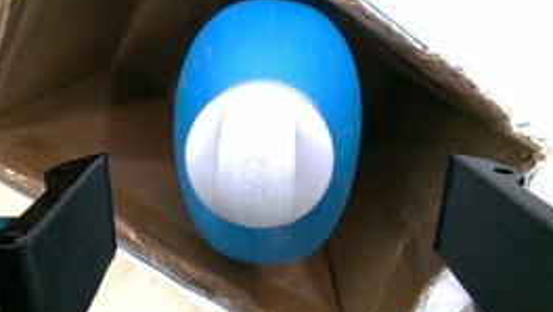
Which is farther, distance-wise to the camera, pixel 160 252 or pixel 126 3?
pixel 126 3

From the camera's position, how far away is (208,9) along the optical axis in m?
0.274

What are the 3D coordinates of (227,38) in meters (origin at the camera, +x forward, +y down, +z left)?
(0.117, -0.030, 0.013)

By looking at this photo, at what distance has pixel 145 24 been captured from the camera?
10.82 inches

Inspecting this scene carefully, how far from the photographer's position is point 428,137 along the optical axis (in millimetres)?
203

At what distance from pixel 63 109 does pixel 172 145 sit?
57 mm

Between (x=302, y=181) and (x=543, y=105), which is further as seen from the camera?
(x=543, y=105)

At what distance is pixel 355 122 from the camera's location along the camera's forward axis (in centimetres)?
12.4

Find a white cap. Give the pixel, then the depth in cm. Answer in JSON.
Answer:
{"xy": [267, 145], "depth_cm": 8.9}

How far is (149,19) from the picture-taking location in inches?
10.81

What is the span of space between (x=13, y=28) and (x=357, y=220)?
16.3cm

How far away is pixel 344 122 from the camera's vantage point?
0.119 m

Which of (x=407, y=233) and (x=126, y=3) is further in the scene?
(x=126, y=3)

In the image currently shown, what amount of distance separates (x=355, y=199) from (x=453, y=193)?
137 mm

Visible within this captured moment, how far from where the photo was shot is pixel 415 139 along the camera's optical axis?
21.4 centimetres

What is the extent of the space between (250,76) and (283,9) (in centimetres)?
2.3

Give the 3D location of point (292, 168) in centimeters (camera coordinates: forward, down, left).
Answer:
(9.1, 0.3, -0.3)

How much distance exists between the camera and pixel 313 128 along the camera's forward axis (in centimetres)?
9.4
